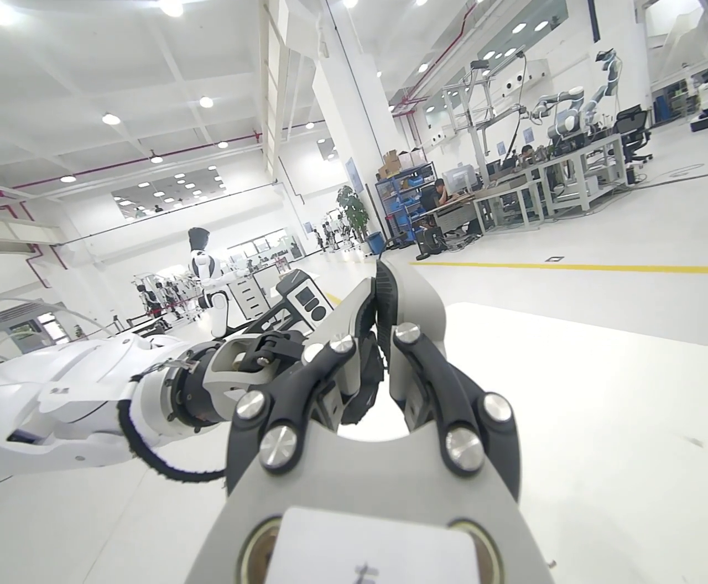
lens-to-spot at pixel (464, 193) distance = 4.1 m
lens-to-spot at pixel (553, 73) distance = 5.3 m
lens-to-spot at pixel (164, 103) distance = 5.0 m
